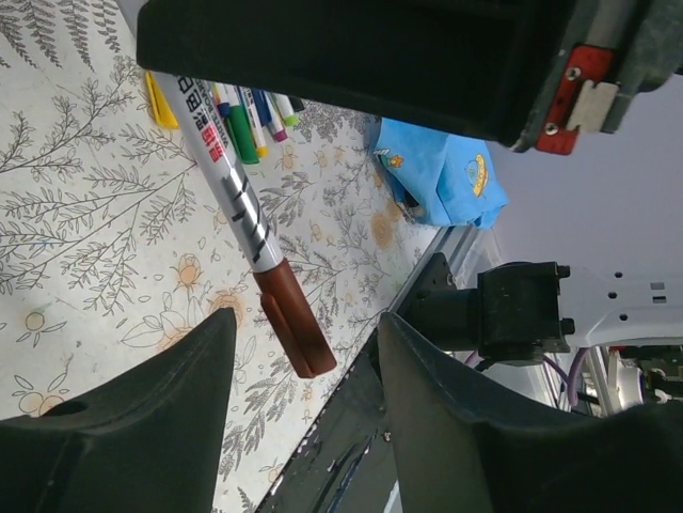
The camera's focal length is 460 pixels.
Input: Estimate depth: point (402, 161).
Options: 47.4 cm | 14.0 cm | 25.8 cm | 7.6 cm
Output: 47.4 cm
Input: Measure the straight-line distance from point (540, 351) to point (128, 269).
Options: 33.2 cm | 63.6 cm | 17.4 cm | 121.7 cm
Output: 33.2 cm
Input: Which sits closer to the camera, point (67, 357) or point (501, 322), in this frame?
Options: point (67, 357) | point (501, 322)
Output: point (67, 357)
